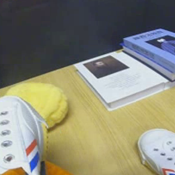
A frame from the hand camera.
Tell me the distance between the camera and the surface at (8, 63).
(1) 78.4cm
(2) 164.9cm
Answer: 1
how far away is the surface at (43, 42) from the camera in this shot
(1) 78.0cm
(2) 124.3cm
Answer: 1
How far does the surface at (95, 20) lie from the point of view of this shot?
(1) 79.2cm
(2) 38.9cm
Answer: 1
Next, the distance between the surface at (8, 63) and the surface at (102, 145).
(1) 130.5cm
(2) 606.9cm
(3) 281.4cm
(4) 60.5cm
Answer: 4
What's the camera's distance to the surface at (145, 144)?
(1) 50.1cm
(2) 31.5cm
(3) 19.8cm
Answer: 2
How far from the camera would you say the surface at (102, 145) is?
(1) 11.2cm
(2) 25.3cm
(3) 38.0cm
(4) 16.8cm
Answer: 3
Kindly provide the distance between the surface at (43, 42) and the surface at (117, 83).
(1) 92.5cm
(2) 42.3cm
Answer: 2
